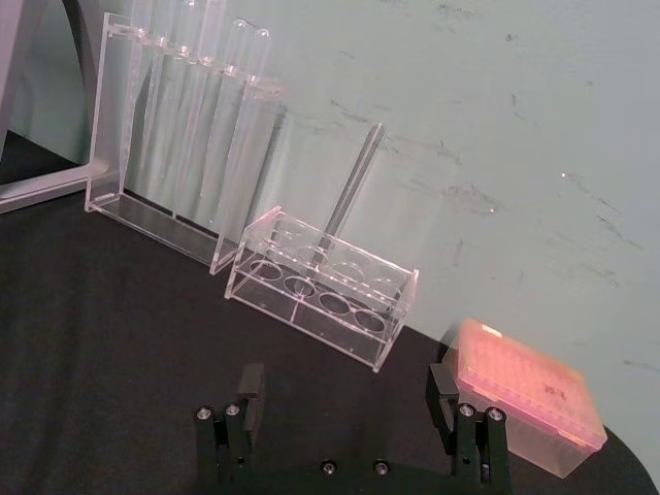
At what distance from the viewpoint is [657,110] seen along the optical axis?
304 mm

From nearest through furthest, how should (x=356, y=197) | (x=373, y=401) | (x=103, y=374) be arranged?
(x=103, y=374)
(x=373, y=401)
(x=356, y=197)

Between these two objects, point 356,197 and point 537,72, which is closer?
point 537,72

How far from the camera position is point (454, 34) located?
0.33 meters

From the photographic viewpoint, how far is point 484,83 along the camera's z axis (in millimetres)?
331

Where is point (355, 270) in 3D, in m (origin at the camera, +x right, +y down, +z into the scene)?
(0.029, 0.023, 0.418)

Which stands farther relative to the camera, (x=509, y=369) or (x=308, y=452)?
(x=509, y=369)

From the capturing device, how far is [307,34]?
0.36 m

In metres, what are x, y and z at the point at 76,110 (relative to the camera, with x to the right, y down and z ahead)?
(-0.289, -0.158, 0.463)

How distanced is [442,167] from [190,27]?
247 millimetres

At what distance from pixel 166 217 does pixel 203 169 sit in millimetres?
66

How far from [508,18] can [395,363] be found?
0.30 metres

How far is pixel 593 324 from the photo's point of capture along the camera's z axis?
0.38 metres

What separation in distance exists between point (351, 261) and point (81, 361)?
0.813 ft

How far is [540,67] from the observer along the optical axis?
0.32 metres

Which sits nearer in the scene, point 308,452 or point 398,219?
point 308,452

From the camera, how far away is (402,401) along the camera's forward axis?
338 millimetres

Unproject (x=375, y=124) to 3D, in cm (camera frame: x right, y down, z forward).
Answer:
(4.4, -11.3, 36.9)

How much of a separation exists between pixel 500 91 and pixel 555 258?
15.6cm

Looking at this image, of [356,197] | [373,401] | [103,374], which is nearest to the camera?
[103,374]

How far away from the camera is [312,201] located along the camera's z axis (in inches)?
16.39

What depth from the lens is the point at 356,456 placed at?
0.916 feet

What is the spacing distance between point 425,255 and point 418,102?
14.4 cm
